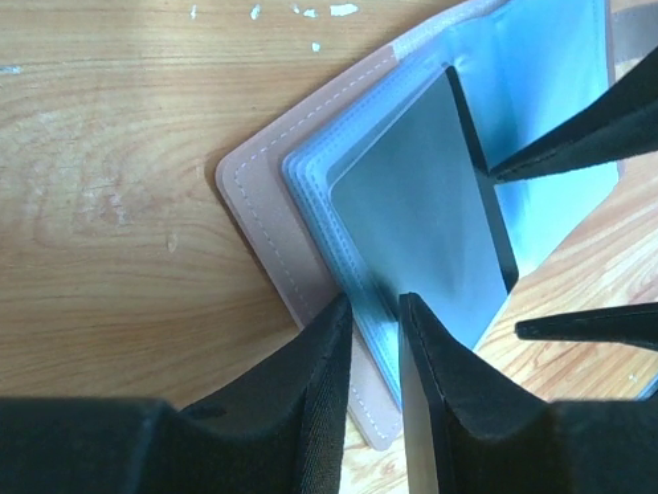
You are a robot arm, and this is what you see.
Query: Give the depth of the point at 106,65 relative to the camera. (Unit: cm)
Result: about 10.7 cm
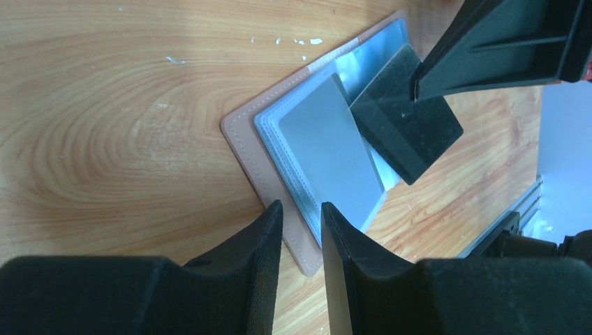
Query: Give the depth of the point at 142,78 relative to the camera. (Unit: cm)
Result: about 10.9 cm
